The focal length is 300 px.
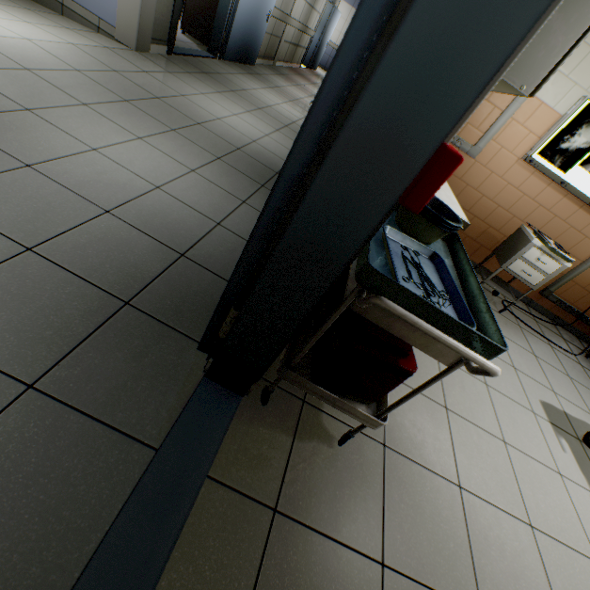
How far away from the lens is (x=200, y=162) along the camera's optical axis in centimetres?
275

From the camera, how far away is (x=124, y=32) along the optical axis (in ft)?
12.6

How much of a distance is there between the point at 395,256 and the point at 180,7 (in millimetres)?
5323

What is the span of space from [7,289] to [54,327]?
26 centimetres

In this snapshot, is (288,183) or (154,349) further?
(154,349)

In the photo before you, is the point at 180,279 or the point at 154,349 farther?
the point at 180,279

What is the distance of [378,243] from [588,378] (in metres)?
4.24

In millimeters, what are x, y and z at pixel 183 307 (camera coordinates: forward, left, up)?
(1592, 593, -65)

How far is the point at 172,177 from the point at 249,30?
574 centimetres

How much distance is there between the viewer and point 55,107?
226 centimetres

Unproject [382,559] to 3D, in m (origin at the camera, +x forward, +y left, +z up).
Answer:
(1.22, -0.36, -1.07)

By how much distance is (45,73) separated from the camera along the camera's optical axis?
2.52 m

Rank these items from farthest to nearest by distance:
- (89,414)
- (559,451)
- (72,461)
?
(559,451), (89,414), (72,461)

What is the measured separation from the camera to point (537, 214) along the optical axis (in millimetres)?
3812

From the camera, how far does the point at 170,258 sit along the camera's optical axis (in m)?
1.79

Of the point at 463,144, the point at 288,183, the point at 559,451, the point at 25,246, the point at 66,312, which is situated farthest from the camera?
the point at 463,144

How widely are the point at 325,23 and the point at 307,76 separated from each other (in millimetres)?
2666

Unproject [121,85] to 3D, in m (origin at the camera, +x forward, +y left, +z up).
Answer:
(3.07, 1.76, 2.14)

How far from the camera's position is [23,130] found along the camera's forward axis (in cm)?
193

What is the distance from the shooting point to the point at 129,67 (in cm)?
348

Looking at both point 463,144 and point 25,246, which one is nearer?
point 25,246

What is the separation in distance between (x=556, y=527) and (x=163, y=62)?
20.3 ft

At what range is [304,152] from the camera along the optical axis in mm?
817
